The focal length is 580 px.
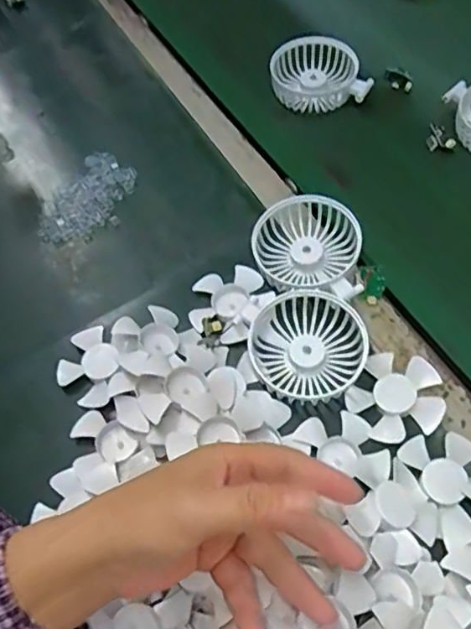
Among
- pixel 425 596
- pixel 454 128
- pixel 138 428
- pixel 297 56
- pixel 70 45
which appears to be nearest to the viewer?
pixel 425 596

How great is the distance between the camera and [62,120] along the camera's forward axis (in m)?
0.638

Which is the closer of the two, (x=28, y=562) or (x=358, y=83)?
(x=28, y=562)

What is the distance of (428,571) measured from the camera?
35.2cm

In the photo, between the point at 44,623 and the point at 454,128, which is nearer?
the point at 44,623

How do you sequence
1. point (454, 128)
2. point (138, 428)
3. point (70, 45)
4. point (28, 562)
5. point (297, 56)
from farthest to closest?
point (70, 45) > point (297, 56) > point (454, 128) > point (138, 428) > point (28, 562)

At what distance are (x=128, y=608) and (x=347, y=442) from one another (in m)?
0.181

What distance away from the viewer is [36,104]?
2.153 ft

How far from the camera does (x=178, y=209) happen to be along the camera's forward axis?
555mm

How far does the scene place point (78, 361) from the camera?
0.471 meters

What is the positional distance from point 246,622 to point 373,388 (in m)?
0.204

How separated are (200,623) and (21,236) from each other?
0.496 metres

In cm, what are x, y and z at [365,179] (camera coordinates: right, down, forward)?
(13.0, -13.4, 57.6)

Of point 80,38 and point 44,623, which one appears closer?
point 44,623

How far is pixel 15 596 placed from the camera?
0.287 meters

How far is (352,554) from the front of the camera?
30.5 centimetres

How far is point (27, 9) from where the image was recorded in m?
0.749

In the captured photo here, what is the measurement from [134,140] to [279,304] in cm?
26.4

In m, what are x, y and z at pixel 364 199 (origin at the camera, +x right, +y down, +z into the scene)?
(0.128, -0.113, 0.571)

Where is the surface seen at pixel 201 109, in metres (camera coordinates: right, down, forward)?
(-0.036, -0.219, 0.630)

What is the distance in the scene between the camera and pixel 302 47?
0.635 m

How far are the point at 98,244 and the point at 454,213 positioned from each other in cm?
34.5

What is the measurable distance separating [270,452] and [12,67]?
59.7 cm
